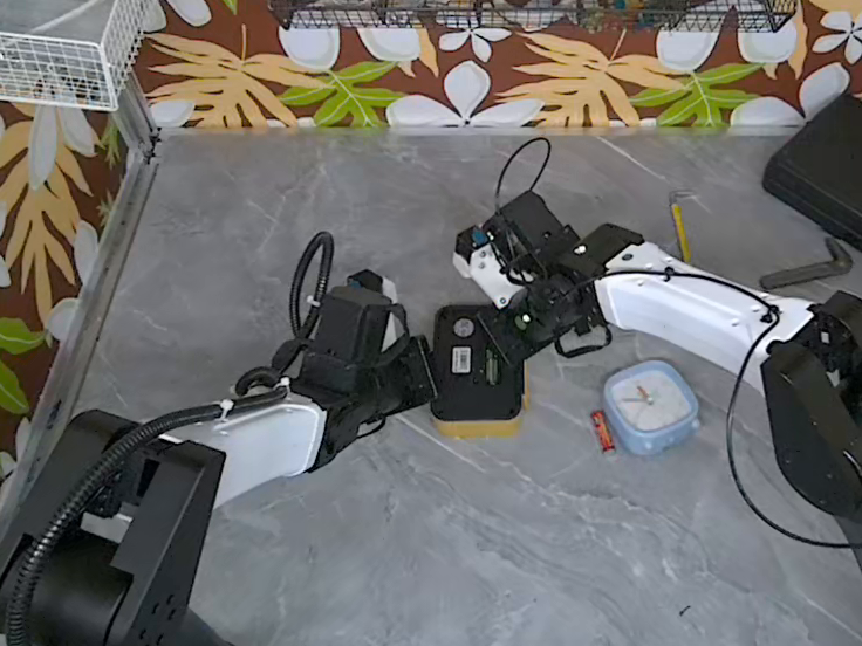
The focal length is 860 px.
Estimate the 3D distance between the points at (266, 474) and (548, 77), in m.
0.736
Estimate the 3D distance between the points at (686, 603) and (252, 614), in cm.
42.1
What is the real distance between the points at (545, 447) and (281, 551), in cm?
29.2
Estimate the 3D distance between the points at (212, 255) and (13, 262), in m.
0.223
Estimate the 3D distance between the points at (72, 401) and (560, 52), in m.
0.741
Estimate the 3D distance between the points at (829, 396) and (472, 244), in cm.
42.8
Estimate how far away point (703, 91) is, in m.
1.214
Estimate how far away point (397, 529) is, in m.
0.882
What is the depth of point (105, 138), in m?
1.184
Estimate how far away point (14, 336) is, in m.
0.958
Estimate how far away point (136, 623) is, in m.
0.448
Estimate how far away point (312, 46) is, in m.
1.163
